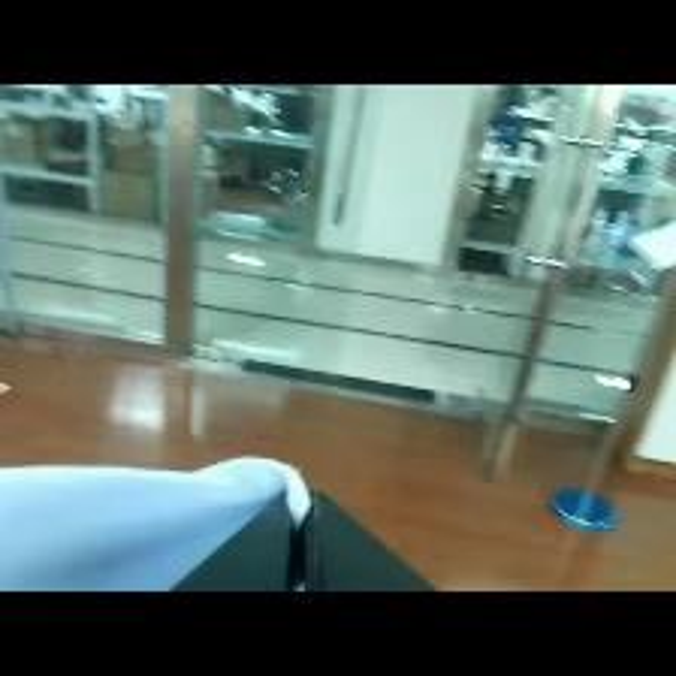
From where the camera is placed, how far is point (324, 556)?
0.491 ft

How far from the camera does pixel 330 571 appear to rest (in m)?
0.140

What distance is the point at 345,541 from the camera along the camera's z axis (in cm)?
15.6

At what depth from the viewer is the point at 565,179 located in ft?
4.215

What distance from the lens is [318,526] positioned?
0.544 feet

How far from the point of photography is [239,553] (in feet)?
0.487

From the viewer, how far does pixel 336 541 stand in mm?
156
